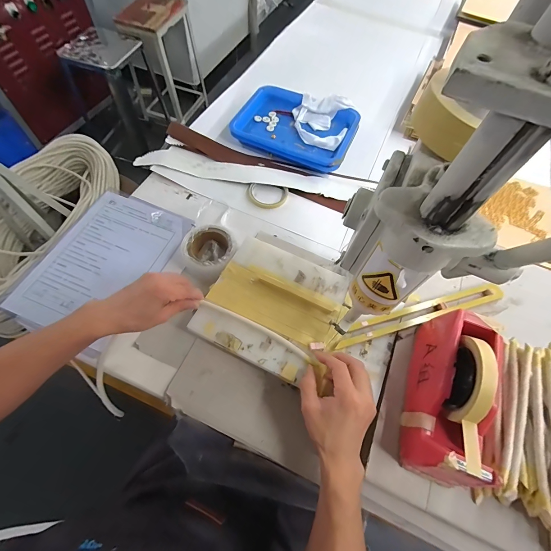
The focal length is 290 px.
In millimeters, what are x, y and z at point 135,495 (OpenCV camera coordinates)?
(-244, 381, 488)

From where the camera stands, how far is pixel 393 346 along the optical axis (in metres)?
0.45

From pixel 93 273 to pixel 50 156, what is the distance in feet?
1.89

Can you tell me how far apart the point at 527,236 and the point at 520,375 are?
1.347ft

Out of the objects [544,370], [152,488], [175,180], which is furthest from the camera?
[175,180]

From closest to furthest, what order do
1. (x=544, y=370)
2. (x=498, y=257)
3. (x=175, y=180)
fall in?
(x=498, y=257), (x=544, y=370), (x=175, y=180)

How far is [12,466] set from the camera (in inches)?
23.97

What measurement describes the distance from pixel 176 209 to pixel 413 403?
1.843 feet

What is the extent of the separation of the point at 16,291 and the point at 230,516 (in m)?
0.53

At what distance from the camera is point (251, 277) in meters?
0.49

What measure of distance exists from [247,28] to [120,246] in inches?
81.87

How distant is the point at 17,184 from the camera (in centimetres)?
77.6

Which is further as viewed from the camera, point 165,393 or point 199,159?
point 199,159

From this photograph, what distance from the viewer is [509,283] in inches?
19.92

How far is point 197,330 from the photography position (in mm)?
437

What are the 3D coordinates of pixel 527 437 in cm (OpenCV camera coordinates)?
(30.0, 19.4, 34.7)

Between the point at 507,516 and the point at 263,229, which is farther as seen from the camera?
the point at 263,229

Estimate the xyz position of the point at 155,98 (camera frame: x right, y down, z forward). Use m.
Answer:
(-0.708, -1.035, 1.679)

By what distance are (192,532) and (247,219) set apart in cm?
53.8

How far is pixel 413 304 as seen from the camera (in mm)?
486

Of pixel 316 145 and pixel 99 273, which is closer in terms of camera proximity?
pixel 99 273

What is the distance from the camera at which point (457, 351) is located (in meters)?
0.36

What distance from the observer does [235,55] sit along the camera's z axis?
6.295ft
